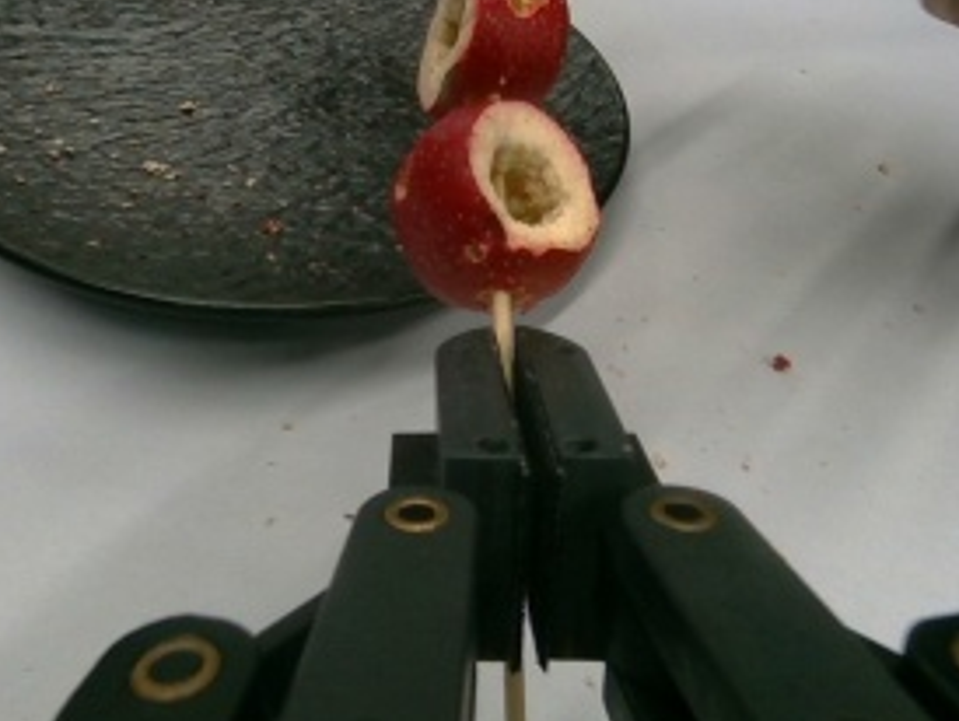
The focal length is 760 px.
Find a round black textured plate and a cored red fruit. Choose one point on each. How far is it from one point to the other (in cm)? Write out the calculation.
Round black textured plate: pixel (155, 120), depth: about 22.1 cm
Cored red fruit: pixel (495, 215), depth: about 10.0 cm
Gap in the image plane: about 10.1 cm
Depth gap = 22.1 - 10.0 = 12.1 cm
Straight-line distance = sqrt(gap in the image plane^2 + depth gap^2) = sqrt(10.1^2 + 12.1^2) = 15.8 cm
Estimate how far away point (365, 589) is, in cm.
6.2
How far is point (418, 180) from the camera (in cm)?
10.6
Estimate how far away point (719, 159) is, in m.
0.26
